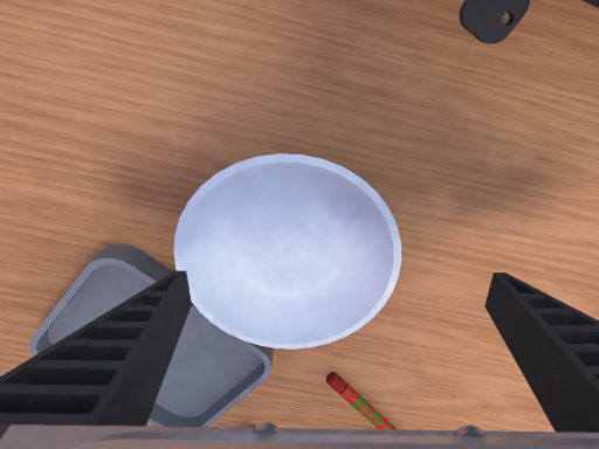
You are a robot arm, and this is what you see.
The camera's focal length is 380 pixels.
Query: Is the point at (305,166) further away from the camera than the pen at (357,401)? Yes or no?
Result: no
Query: Is the gap between the camera and the bowl at (288,250) smaller than 10 centimeters? Yes or no?
Result: no
Query: Checking: how far is the tray at (198,357) from my camera right now? Use cm.
Result: 19.8 centimeters
Query: Which is the more distant of the point at (565,133) and the point at (135,285)?
Result: the point at (135,285)
